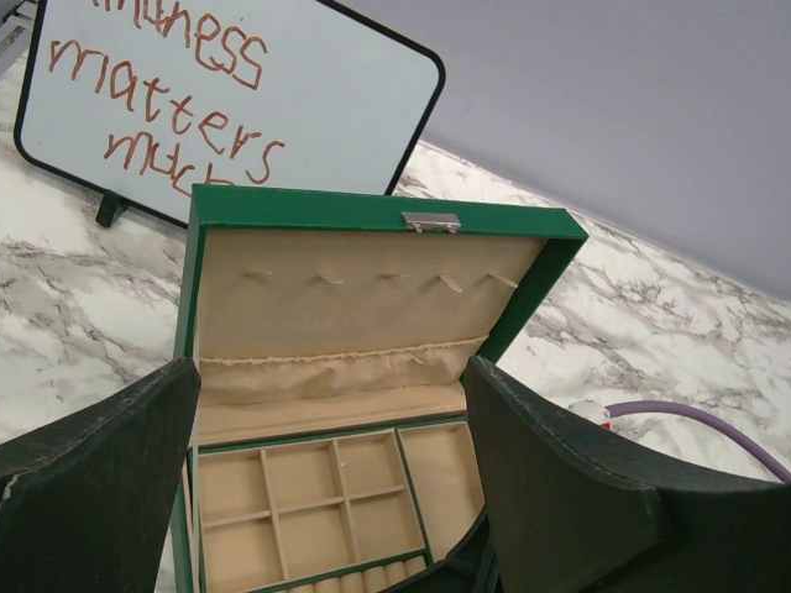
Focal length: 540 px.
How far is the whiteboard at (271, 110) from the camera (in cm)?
42.8
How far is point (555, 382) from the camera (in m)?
0.557
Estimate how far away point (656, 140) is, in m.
0.643
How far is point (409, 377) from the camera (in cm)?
39.8
